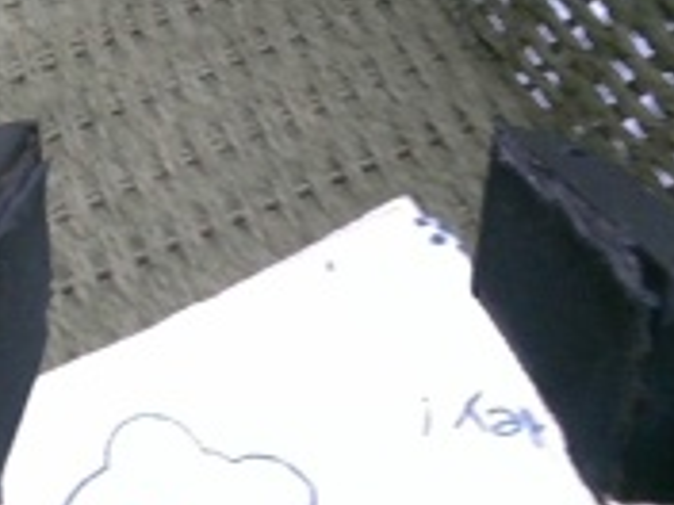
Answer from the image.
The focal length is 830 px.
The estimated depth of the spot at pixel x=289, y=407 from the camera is 19.6 cm.
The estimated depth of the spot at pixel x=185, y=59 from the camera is 25.3 cm.
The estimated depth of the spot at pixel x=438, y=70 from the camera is 26.0 cm.
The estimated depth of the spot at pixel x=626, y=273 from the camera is 7.9 cm.
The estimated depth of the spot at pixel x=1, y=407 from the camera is 8.5 cm.
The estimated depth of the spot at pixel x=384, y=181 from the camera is 24.4 cm.
